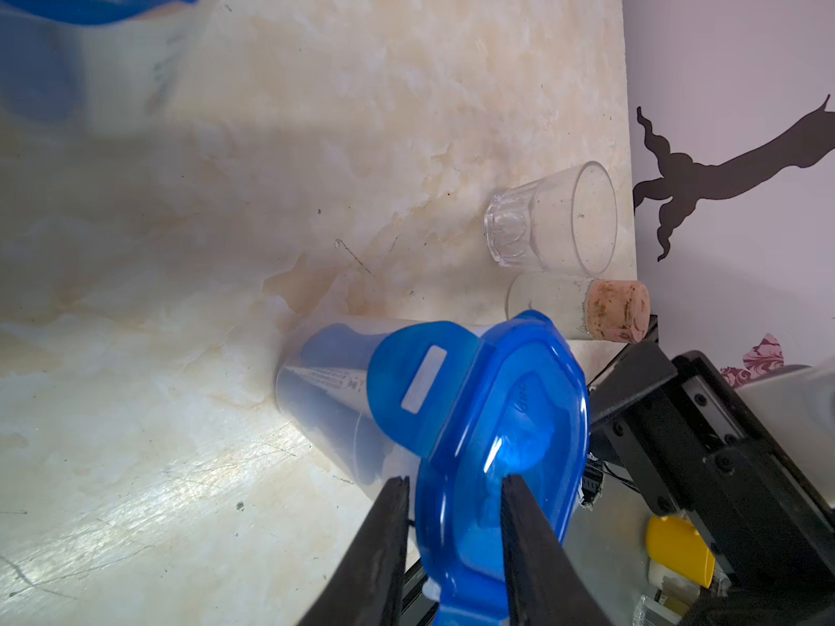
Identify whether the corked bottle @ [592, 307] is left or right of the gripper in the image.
right
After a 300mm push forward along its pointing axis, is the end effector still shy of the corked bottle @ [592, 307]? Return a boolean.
false
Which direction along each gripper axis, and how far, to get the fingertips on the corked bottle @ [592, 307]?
right: 116mm; down: 49mm; forward: 195mm
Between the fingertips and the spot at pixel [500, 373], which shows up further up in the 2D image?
the spot at pixel [500, 373]
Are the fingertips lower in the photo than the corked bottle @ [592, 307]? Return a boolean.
true
